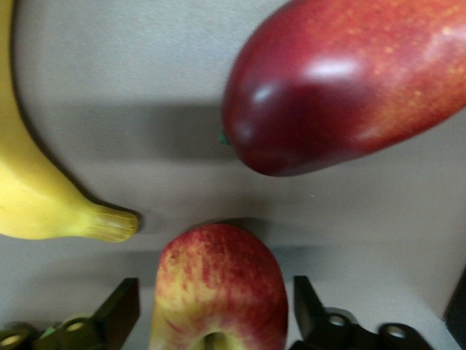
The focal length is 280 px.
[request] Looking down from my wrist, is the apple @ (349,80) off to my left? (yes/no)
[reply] no
